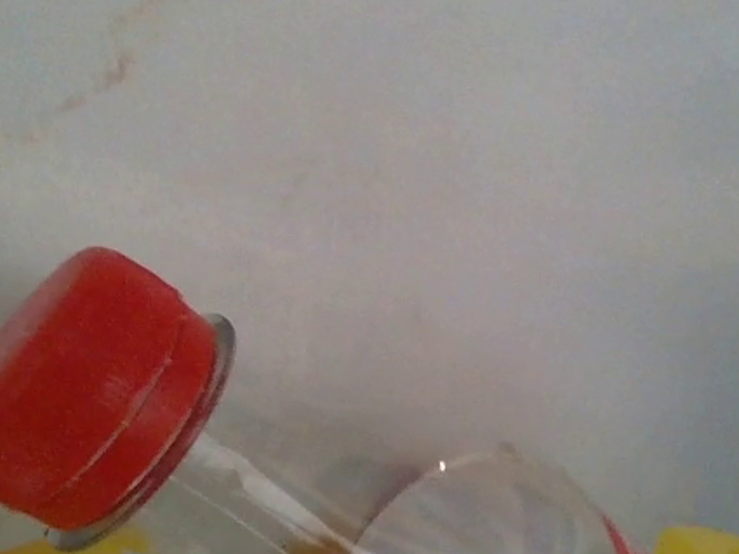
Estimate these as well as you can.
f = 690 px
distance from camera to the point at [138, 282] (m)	0.083
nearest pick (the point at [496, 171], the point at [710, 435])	point at [496, 171]
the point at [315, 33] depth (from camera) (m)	0.134
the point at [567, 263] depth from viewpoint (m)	0.176
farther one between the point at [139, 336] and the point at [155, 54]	point at [155, 54]
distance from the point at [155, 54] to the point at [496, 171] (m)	0.081
